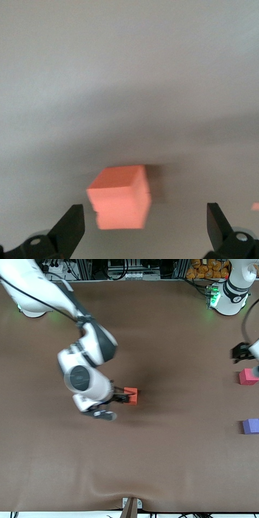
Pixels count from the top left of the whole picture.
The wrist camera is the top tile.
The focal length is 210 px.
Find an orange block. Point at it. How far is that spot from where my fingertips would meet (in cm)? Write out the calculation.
Where the fingertips would meet: at (145, 206), depth ≈ 16.4 cm
Orange block: at (121, 198), depth ≈ 24.3 cm
Ahead = object depth - fingertip depth = 24.3 - 16.4 = 7.9 cm
Right of the fingertips ≈ -3.4 cm
Down from the fingertips ≈ 2.0 cm
Total distance = √(ahead² + right² + down²) = √(7.9² + (-3.4)² + 2.0²) = 8.8 cm
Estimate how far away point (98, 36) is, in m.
0.26
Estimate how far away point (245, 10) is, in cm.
23.0
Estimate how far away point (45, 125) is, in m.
0.31
